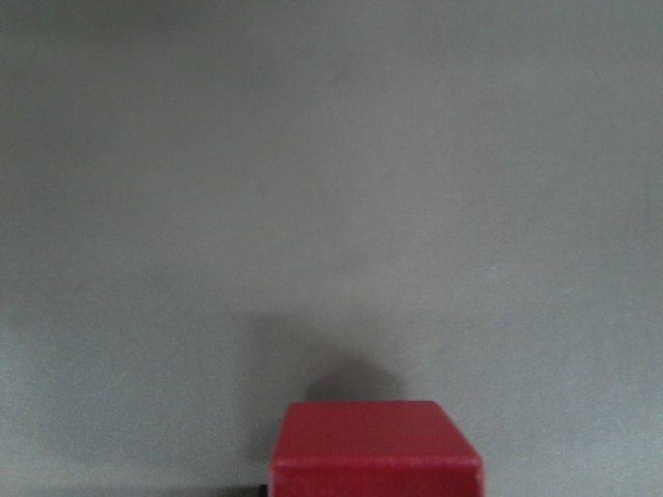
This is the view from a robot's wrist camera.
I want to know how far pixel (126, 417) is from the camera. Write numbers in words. sixteen centimetres
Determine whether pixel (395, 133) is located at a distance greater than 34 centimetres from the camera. no
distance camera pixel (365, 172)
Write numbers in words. seventeen centimetres
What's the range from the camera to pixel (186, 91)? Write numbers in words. sixteen centimetres
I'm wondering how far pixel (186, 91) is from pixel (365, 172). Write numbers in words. seven centimetres
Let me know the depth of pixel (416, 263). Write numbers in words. seventeen centimetres
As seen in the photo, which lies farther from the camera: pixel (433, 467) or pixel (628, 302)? pixel (628, 302)
